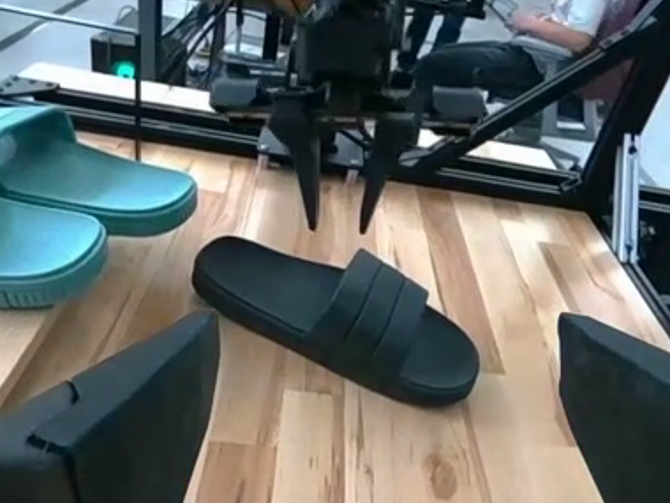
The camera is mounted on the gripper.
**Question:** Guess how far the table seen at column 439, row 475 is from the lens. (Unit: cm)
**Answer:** I'd say 37.7 cm.

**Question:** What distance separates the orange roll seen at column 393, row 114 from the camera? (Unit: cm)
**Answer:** I can't answer that: there isn't an orange roll in the photo.

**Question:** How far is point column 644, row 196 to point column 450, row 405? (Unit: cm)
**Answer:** Around 49.9 cm.

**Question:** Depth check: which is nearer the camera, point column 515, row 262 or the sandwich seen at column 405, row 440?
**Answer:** I can't spot any sandwich.

